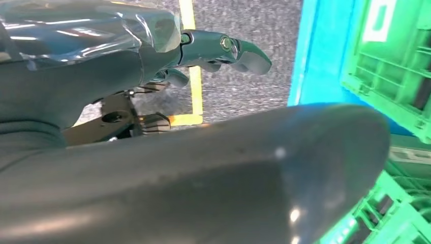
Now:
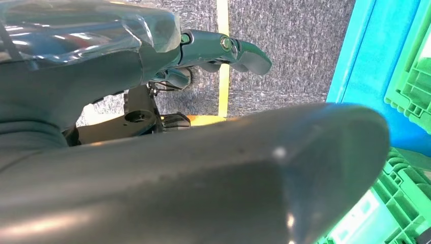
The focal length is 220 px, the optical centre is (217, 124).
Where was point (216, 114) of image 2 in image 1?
[191, 112]
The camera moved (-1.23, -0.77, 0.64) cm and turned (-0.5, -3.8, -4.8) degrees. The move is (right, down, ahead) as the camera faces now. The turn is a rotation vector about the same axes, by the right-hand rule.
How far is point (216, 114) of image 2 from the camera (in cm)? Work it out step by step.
Match in image 1: (191, 112)
Lens distortion: small
Without the rotation = (191, 112) rotated by (0.5, 3.8, 4.8) degrees = (207, 109)
Shift in x = 207 - 216 = -9 px, too small to triangulate
Depth by eye ≈ 30.1 cm
